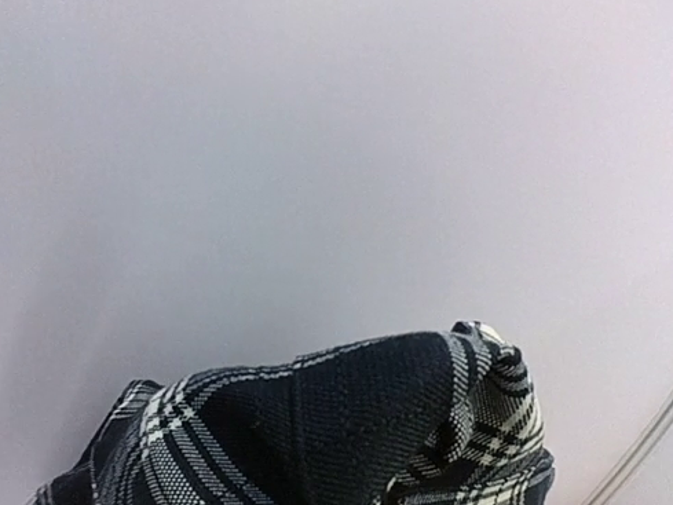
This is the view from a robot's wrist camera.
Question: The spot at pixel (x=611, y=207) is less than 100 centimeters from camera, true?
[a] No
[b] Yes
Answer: [b] Yes

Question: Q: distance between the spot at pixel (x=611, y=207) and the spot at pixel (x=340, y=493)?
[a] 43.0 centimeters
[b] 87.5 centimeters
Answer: [a] 43.0 centimeters

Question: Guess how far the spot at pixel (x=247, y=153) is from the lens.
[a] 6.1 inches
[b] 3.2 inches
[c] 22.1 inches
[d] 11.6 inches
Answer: [d] 11.6 inches

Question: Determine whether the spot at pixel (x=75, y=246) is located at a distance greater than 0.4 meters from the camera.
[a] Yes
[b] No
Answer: [b] No

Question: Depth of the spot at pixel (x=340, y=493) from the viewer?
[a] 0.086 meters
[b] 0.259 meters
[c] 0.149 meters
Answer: [a] 0.086 meters

